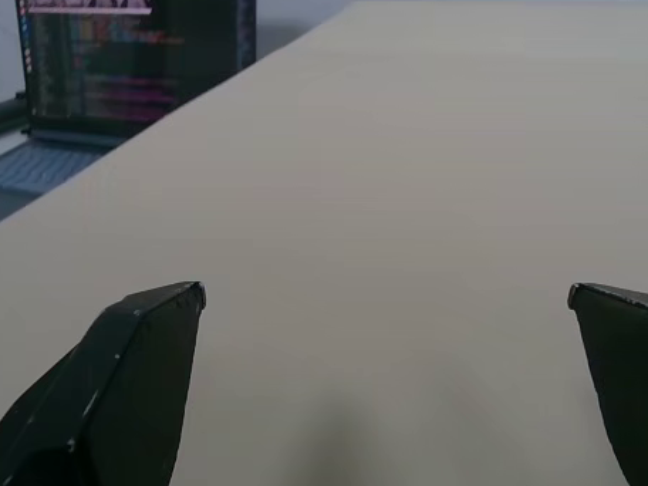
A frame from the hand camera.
The surface at [58, 84] lies at roughly 28.0 inches from the camera.
The camera is separated from the surface at [343, 404] by 5.4 inches.
The image puts the surface at [77, 435] at a depth of 2.3 inches.
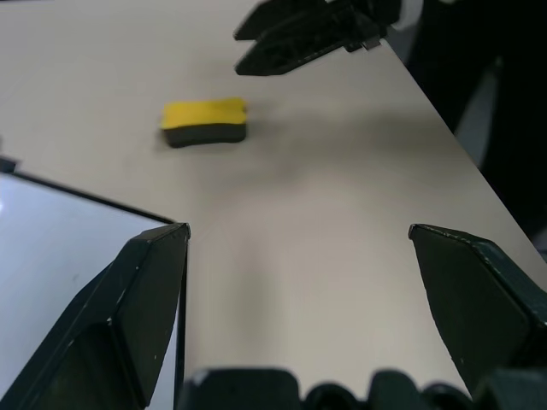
The surface at [126, 349] lies at roughly 2.4 inches from the camera.
The camera is separated from the surface at [450, 147] by 11.2 inches.
The image puts the surface at [247, 323] at a depth of 7.7 inches.
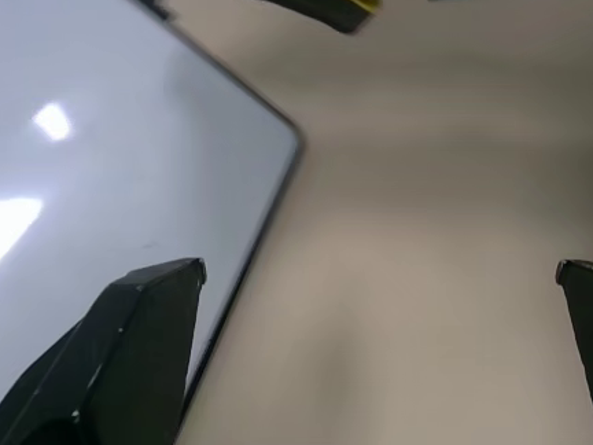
The surface at [122, 256] lies at roughly 8.4 inches from the camera.
The camera is separated from the surface at [360, 22] by 9.0 inches.
The image puts the surface at [177, 368] at a depth of 3.5 inches.
